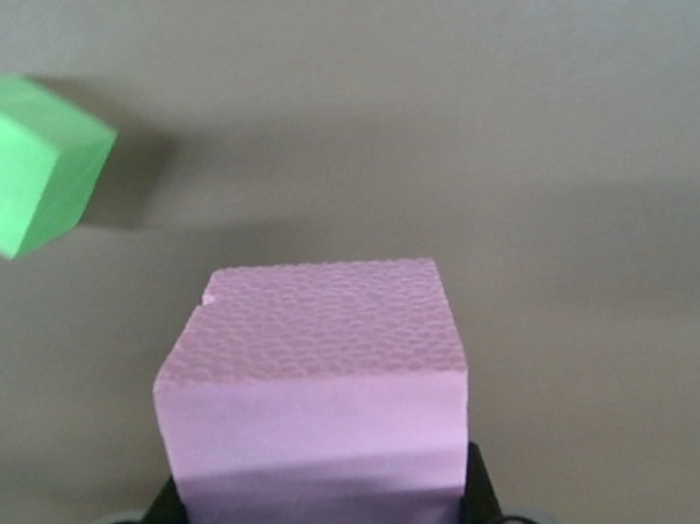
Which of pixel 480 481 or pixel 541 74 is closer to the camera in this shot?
pixel 480 481

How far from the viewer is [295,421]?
116 mm

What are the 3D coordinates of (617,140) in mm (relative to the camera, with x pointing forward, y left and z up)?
(310, -137, 62)

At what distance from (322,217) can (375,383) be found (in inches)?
9.18

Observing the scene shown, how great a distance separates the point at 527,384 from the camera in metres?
0.362

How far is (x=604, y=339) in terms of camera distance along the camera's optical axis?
348 mm

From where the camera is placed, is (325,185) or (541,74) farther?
(325,185)

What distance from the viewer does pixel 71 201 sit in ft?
1.072

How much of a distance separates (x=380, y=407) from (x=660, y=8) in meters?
0.269

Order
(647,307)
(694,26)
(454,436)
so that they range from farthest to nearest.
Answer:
(647,307)
(694,26)
(454,436)

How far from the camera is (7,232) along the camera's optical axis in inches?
11.56

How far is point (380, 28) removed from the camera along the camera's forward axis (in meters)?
0.304

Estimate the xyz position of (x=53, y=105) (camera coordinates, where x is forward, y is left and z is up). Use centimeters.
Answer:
(31.8, 15.0, 8.0)

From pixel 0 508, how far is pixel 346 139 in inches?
13.49

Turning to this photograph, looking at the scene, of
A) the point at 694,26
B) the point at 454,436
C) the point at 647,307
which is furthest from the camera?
the point at 647,307

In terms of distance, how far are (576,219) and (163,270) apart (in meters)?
0.231

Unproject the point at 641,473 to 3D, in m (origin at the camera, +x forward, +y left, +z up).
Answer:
(0.374, -0.177, -0.129)

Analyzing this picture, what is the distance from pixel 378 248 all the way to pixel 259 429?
0.232 m

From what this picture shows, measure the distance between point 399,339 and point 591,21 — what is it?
23.9 centimetres

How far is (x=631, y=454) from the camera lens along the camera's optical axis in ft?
1.216

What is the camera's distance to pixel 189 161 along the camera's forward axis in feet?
1.107

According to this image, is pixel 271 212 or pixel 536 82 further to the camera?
pixel 271 212

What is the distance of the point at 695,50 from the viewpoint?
0.957 feet
